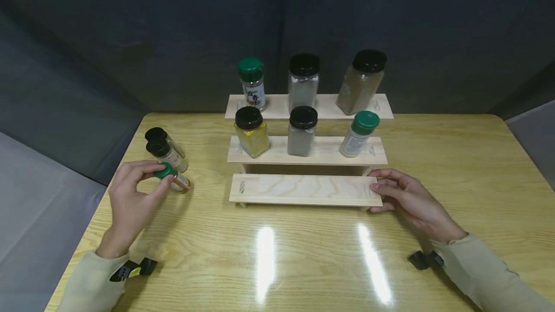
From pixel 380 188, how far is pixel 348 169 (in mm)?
96

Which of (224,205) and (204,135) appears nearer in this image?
(224,205)

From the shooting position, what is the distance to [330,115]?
14.59 inches

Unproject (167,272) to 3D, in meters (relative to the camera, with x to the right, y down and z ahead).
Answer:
(-0.197, 0.251, 0.408)

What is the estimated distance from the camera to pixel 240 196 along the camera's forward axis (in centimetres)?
42.2

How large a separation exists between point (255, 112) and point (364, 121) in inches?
6.41

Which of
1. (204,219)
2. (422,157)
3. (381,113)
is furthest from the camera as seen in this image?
(422,157)

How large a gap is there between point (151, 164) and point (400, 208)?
46.8cm

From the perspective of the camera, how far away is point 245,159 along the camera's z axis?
15.77 inches

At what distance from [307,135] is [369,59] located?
0.469 feet

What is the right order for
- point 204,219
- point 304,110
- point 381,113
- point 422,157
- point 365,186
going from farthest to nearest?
1. point 422,157
2. point 204,219
3. point 365,186
4. point 381,113
5. point 304,110

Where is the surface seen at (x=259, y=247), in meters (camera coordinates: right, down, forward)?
(-0.021, 0.201, 0.417)

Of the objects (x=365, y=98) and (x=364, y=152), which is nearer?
(x=365, y=98)

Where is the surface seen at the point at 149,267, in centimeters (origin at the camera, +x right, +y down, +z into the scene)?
(-21.3, 22.1, 37.7)

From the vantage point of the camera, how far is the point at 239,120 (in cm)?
32.6

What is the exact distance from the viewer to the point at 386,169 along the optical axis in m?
0.421

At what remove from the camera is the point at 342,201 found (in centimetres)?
40.7

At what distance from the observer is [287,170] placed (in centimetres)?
50.8

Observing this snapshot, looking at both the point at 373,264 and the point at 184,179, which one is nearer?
the point at 373,264

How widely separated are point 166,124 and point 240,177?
1.091ft

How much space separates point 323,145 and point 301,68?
16.6cm

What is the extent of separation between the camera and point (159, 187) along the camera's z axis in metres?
0.375

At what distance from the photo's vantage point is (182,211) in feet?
1.546
